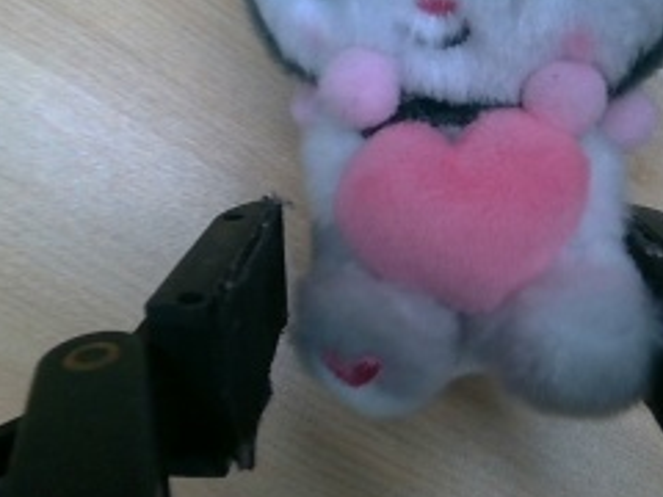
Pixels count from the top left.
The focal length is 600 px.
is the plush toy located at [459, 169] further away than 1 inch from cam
Yes
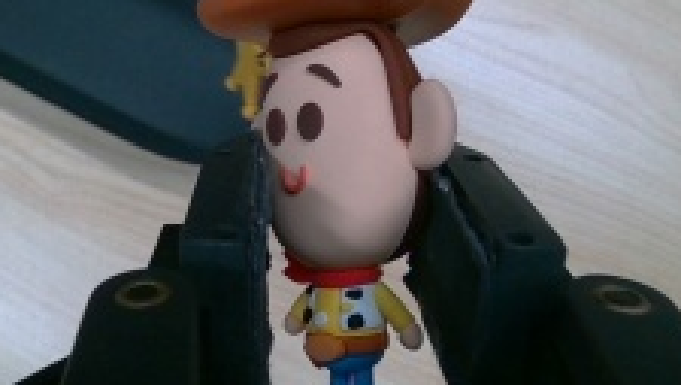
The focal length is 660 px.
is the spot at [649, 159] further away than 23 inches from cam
No
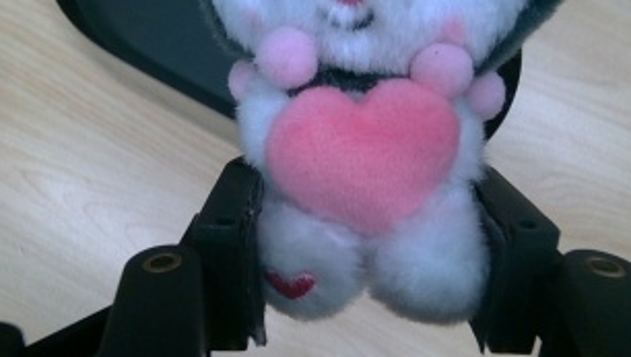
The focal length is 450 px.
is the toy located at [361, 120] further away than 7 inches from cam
No
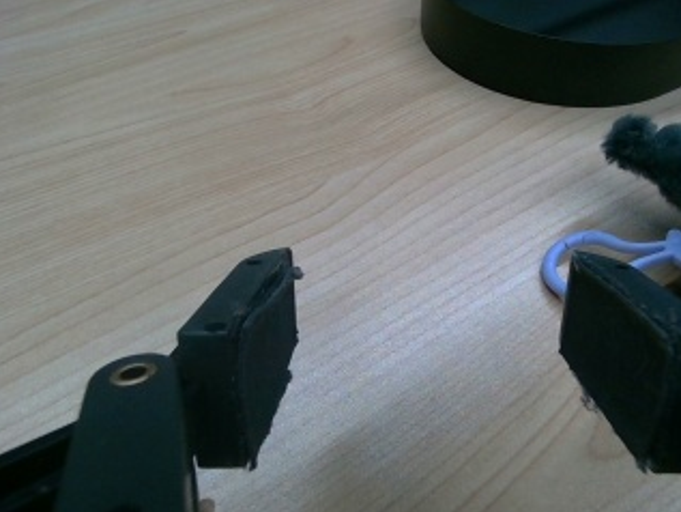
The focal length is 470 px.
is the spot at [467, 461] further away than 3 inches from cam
Yes
